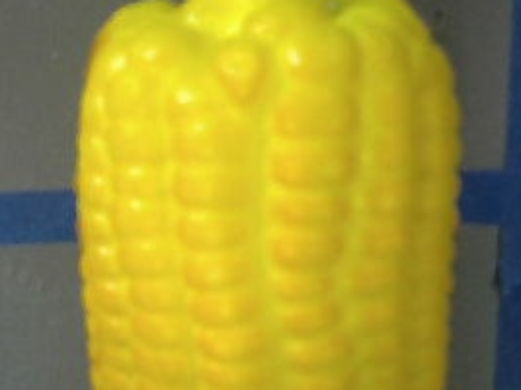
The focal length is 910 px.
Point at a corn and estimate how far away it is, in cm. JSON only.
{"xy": [266, 346], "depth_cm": 9.9}
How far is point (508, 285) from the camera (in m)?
0.175
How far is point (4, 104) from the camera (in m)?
0.163
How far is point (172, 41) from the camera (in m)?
0.098
